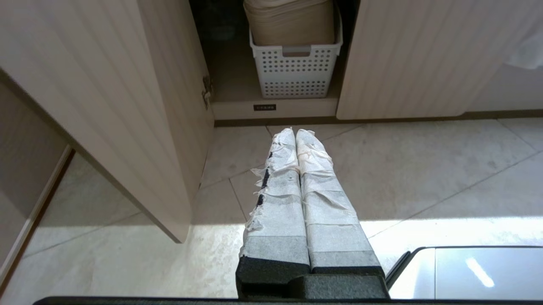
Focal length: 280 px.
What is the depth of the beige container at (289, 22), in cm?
77.7
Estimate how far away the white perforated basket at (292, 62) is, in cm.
79.0
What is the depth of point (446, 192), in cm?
77.6
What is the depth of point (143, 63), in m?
0.474
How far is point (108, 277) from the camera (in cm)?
68.8
